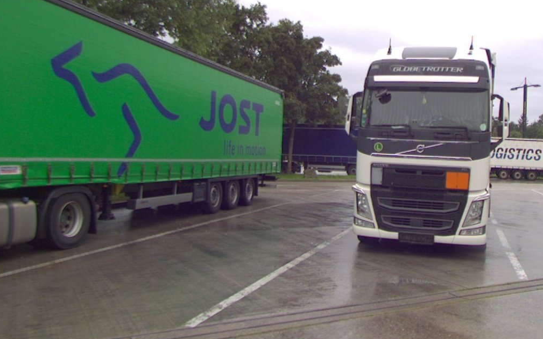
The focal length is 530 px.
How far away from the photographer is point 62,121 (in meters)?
9.04

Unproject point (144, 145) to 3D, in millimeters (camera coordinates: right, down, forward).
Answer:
(-2584, -461, 11325)

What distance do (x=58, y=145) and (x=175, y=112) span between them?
3.81 metres

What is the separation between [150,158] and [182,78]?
2.24 m

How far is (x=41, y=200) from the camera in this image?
8878 millimetres

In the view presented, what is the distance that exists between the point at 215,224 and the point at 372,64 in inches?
201

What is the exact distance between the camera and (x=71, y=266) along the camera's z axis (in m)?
7.92

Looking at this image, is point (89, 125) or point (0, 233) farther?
point (89, 125)

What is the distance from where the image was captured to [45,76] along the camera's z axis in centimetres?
862

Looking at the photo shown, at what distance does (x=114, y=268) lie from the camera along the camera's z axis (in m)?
7.70

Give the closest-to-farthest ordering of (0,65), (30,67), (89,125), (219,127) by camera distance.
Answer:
1. (0,65)
2. (30,67)
3. (89,125)
4. (219,127)

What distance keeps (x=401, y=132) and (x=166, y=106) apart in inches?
215

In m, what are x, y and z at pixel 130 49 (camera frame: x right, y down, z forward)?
(-2.71, -2.24, 10.72)

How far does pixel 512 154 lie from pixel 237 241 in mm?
45997

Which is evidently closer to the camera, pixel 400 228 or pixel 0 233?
pixel 0 233

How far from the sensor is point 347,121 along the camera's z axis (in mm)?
9856

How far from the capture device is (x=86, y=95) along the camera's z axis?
31.4 ft

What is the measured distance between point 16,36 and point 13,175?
192 cm

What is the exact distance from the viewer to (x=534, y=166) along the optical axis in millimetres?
48798

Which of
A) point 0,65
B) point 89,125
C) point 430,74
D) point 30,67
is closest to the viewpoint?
point 0,65

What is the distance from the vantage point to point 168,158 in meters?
12.3

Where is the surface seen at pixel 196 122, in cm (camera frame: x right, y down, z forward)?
(-182, -112, 1346)

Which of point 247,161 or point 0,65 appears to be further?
point 247,161
